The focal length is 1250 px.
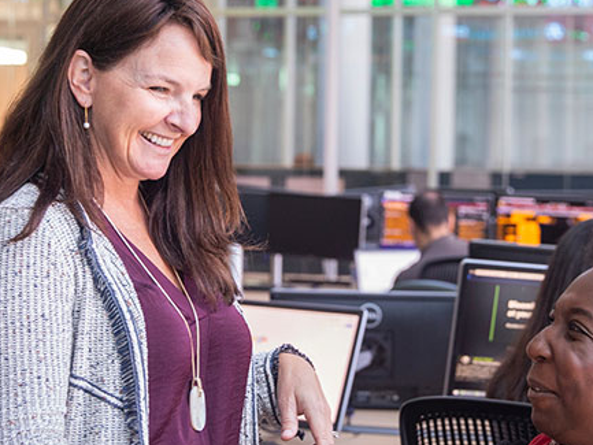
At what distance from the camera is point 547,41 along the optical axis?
835cm

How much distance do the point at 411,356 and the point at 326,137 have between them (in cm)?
466

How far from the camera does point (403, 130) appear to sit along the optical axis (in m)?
8.50

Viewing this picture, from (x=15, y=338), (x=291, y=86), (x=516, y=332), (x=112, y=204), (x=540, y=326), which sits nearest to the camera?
(x=15, y=338)

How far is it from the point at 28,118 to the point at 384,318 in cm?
224

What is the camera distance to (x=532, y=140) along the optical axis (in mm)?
8549

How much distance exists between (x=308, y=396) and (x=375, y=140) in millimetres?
6768

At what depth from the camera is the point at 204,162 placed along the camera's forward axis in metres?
1.92

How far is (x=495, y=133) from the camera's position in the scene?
850 centimetres

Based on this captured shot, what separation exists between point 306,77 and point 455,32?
105 centimetres

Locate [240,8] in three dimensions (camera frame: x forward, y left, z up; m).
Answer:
(8.40, 0.38, 1.44)

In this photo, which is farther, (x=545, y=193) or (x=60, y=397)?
(x=545, y=193)

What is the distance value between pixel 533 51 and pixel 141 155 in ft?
23.0

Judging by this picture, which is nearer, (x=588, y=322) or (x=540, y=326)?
(x=588, y=322)

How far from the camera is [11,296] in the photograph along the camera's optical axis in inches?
56.8

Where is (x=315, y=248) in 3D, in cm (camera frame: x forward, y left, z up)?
(593, -9, -12)

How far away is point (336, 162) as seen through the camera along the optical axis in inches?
329

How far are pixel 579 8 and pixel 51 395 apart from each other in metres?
7.28

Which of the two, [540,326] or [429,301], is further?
[429,301]

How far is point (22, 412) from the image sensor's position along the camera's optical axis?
1.42 metres

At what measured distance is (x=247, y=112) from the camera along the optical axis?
8.49 m

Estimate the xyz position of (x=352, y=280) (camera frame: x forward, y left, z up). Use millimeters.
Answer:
(6787, -305, -310)

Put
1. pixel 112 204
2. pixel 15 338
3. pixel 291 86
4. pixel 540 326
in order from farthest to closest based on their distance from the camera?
pixel 291 86 > pixel 540 326 > pixel 112 204 > pixel 15 338
